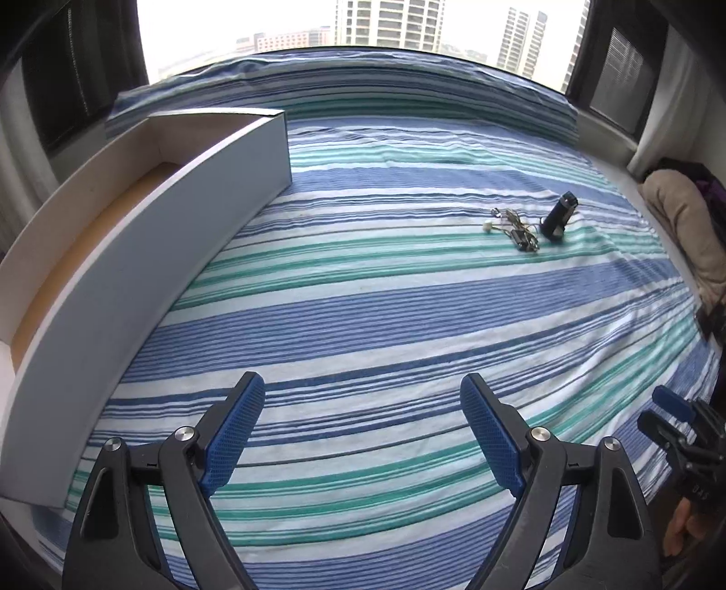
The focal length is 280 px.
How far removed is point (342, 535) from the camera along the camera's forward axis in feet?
0.45

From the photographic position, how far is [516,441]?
0.220ft

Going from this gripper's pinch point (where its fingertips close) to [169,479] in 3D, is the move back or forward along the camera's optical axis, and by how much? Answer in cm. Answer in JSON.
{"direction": "back", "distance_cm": 8.1}

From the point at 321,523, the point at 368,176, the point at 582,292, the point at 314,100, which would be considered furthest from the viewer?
the point at 314,100

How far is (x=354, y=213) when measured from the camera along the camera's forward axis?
0.30 m

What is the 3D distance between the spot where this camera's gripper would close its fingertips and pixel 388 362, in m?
0.08

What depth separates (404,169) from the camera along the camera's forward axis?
35.9 centimetres

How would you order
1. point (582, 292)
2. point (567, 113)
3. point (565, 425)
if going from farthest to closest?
point (567, 113) → point (582, 292) → point (565, 425)

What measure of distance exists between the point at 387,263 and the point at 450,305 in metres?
0.07

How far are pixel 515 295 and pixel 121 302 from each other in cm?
35.8

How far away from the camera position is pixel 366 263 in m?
0.26

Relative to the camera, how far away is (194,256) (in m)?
0.23

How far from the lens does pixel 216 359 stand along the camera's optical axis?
201 mm

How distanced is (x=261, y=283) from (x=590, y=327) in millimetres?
350

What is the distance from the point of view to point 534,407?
7.47 inches

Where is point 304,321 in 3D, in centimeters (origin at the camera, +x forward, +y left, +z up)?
(22.5, 4.6, -1.7)

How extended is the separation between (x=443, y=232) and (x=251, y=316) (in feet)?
0.70

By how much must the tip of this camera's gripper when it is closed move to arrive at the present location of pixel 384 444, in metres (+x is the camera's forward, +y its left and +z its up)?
(0.046, -0.017, -0.066)

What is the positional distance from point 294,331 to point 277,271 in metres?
0.07

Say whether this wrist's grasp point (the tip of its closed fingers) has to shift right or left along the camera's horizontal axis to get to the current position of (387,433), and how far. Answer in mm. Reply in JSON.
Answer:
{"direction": "right", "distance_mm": 19}

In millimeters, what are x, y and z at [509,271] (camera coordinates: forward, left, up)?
(268, -159, 31)

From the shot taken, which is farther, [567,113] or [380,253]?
[567,113]

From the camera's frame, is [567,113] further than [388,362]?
Yes

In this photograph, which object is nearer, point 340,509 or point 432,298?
point 340,509

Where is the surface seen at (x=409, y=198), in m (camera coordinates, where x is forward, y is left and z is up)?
(0.319, -0.059, 0.122)

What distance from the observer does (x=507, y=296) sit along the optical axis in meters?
0.25

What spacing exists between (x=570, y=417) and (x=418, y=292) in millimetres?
189
